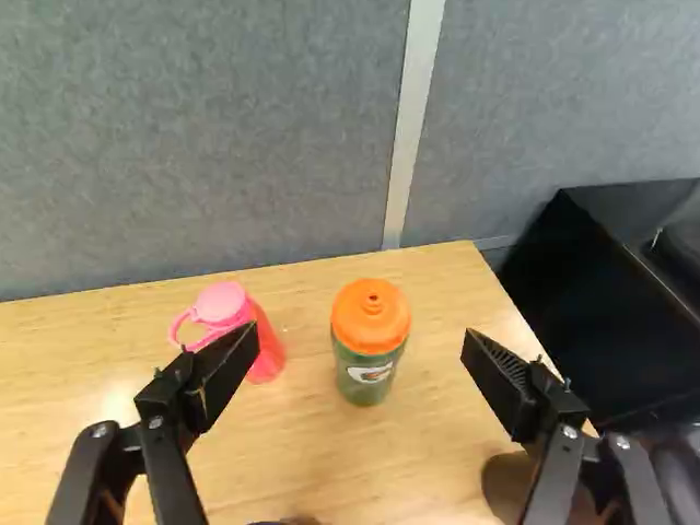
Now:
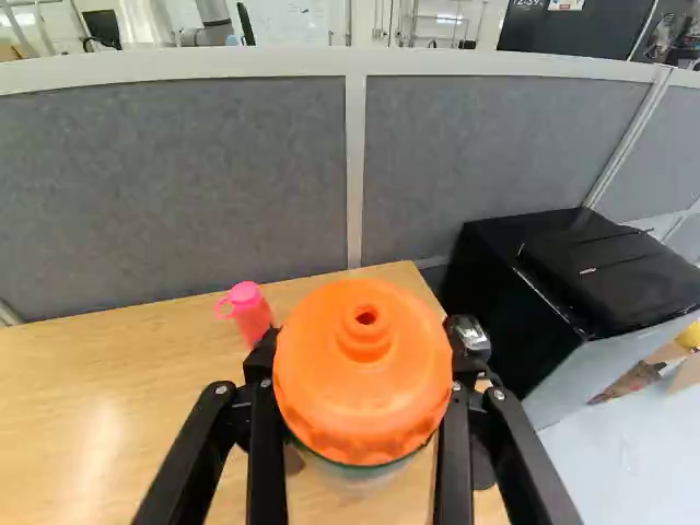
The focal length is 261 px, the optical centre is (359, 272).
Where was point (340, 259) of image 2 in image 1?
[374, 235]
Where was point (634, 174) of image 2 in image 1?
out of view
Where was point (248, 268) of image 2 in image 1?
[245, 244]
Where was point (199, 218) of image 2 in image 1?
[160, 166]
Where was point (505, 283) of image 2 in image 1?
[626, 287]
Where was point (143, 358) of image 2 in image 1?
[93, 376]
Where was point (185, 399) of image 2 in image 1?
hidden
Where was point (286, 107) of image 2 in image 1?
out of view
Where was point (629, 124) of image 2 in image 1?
out of view
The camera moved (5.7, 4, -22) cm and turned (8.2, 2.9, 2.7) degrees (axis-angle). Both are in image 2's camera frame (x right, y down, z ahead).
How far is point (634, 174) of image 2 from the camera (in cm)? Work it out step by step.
In image 1: out of view, so can't triangulate
Depth: about 87.2 cm
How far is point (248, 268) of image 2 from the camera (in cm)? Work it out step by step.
In image 1: (245, 244)
Lens distortion: small
Without the rotation = (245, 244) rotated by (-8.2, -2.9, -2.7) degrees = (229, 287)
Shift in x = 229 - 248 = -19 px
Pixels from centre = 229 - 359 = -130 px
Depth = (focal length * move right - pixels from centre * move ahead) / shift = (261 * 5.7 - (-130) * (-22)) / (-19) = (1487.7 - 2860) / (-19) = -1372.3 / (-19) = 72.2 cm
